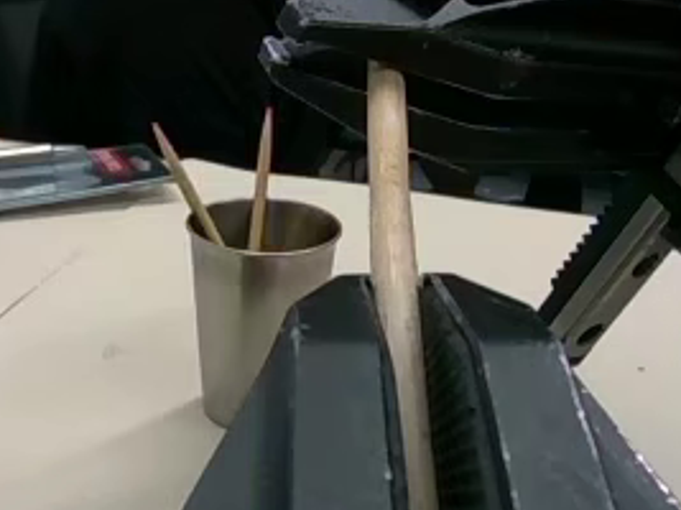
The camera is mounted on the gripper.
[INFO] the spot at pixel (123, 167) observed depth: 69.1 cm.
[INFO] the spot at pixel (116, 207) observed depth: 66.2 cm.
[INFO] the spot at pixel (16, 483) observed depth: 37.1 cm.
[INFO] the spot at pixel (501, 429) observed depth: 6.9 cm.
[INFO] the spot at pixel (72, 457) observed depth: 39.1 cm.
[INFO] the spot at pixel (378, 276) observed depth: 9.7 cm.
